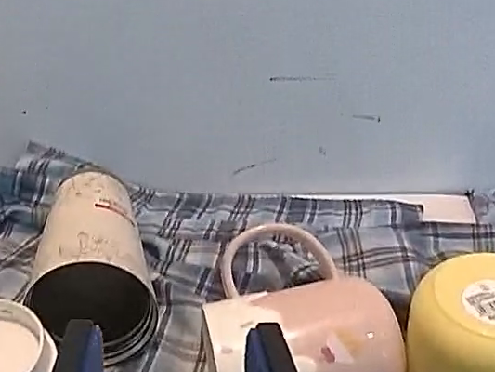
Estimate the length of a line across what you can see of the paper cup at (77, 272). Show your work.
Physical size ≈ 7.4 cm
Opposite edges: (28, 285), (144, 256)
Size in the image = √((144 - 28)² + (285 - 256)²) = 120 px
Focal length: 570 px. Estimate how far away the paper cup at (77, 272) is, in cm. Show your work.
Depth = focal length × physical size / size in the image = 570 × 7.4 / 120 = 35.1 cm
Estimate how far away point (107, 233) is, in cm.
36.8
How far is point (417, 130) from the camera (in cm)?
47.8
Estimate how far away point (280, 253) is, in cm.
42.6
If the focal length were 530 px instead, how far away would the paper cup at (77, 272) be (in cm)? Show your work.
Depth = focal length × physical size / size in the image = 530 × 7.4 / 120 = 32.7 cm
